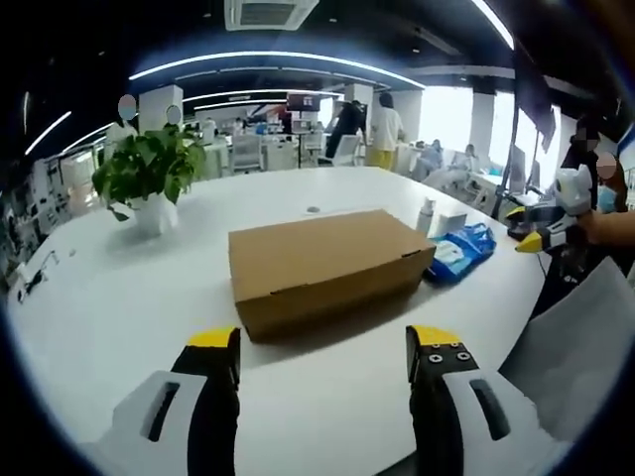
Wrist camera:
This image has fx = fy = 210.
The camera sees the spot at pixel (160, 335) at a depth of 21.5 centimeters.
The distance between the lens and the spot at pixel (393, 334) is 26.1 centimeters.
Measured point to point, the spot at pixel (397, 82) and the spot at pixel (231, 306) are 646.2 centimeters apart.
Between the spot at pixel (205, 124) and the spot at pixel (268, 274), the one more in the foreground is the spot at pixel (268, 274).
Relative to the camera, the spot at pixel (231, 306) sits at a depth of 29.1 centimeters.
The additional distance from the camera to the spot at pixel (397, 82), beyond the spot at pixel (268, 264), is 421.6 centimeters.
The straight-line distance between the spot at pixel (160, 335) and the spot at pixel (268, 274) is 21.1 centimeters.
